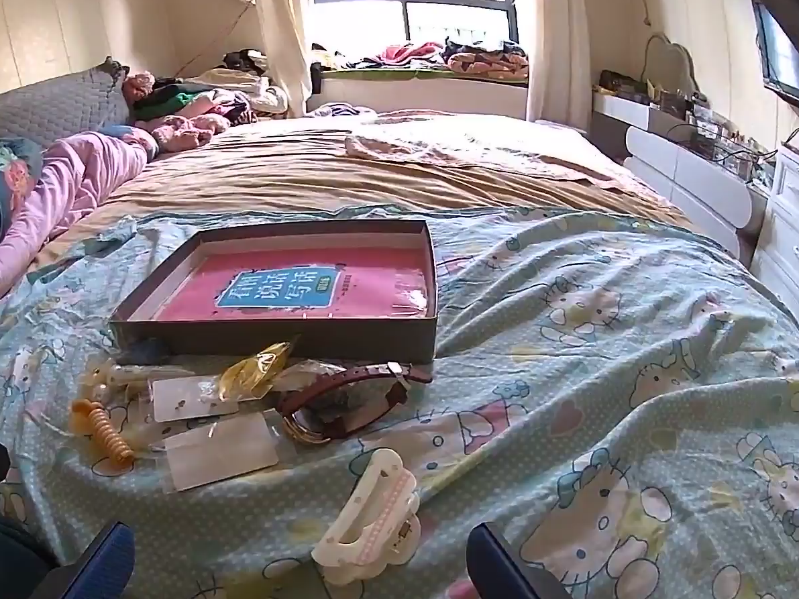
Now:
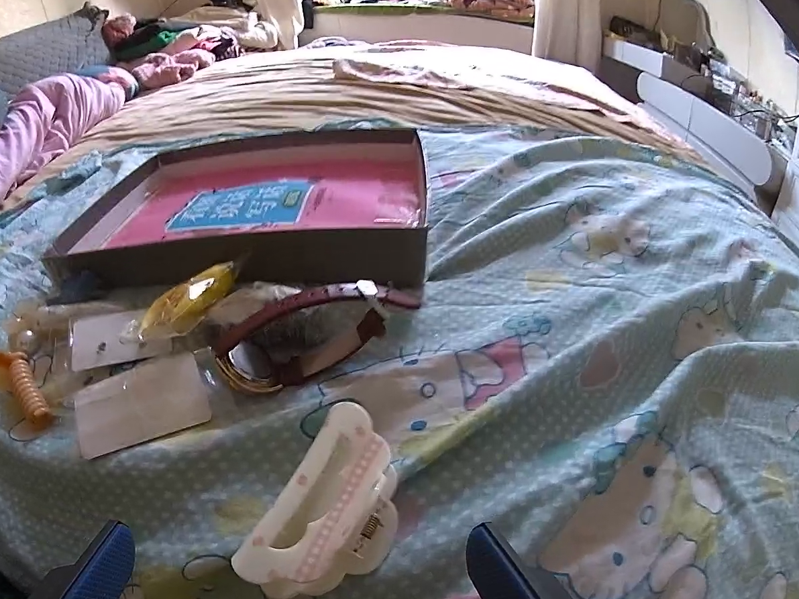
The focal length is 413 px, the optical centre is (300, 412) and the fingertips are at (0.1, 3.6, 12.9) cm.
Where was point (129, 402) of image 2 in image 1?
[212, 449]
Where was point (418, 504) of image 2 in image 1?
[433, 519]
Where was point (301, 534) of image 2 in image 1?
[359, 535]
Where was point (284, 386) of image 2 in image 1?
[331, 438]
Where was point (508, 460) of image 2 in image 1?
[496, 487]
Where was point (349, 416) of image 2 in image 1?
[387, 458]
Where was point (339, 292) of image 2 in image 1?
[376, 370]
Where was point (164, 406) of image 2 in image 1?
[240, 452]
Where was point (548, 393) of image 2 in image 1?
[525, 440]
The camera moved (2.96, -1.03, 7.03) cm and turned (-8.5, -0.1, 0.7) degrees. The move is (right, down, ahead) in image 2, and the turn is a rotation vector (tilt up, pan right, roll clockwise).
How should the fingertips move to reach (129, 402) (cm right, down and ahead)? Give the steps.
In image 1: (212, 449)
Lens distortion: too large to triangulate
Depth by eye ≈ 19.6 cm
Right of the camera ≈ -8.6 cm
Down from the camera ≈ -0.5 cm
From the fingertips = (right, down, depth) - fingertips = (-8.6, -0.5, 19.6) - (0.1, 3.6, 12.9) = (-8.7, -4.1, 6.7) cm
Would the fingertips close on that exact spot? no
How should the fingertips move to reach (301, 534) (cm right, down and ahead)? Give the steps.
In image 1: (359, 535)
Lens distortion: small
With the camera's turn undone = (359, 535) rotated by (8.5, 0.1, -0.7) degrees = (359, 470)
Parallax in y = 470 - 534 = -64 px
Pixels from centre = 470 - 412 = 58 px
Depth = (focal length × move down - pixels from centre × move ahead) / parallax = (413 × (-1.03) - 58 × 7.03) / (-64) = (-425.39 - 407.74) / (-64) = -833.13 / (-64) = 13.0 cm
Right of the camera = (x - centre x) × depth / focal length = (301 - 300) × 13.0 / 413 = 0.0 cm
Down from the camera = (y - centre y) × depth / focal length = (534 - 412) × 13.0 / 413 = 3.8 cm
From the fingertips = (right, down, depth) - fingertips = (0.0, 3.8, 13.0) - (0.1, 3.6, 12.9) = (-0.1, 0.2, 0.1) cm
Would the fingertips close on that exact spot? yes
